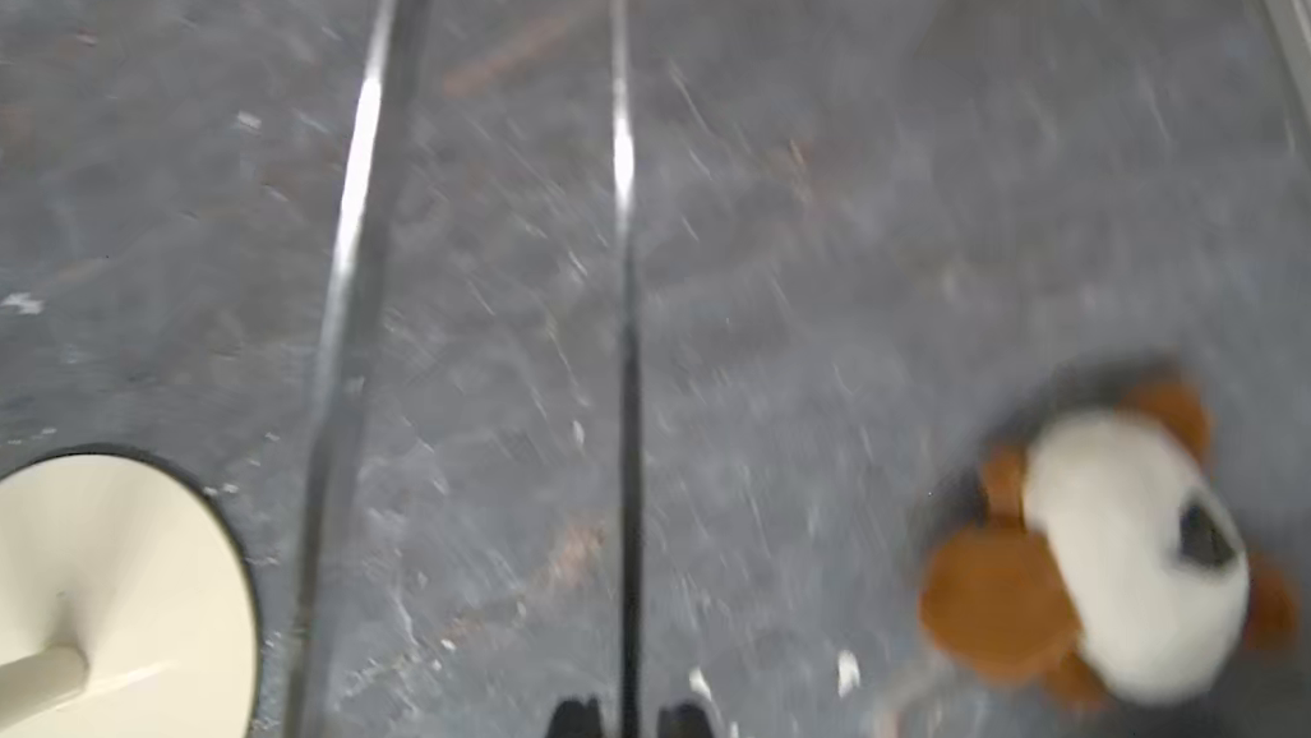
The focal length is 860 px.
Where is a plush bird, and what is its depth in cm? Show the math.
Location: (1102, 589)
Edges: (939, 647), (1224, 510)
Span in pixels = √((1224 − 939)² + (647 − 510)²) = 316 px
Physical span ≈ 9.1 cm
Depth = focal length × physical span ÷ span in pixels = 860 × 9.1 ÷ 316 = 24.8 cm
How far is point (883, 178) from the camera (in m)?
0.31
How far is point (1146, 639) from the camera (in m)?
0.24
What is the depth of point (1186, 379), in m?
0.29
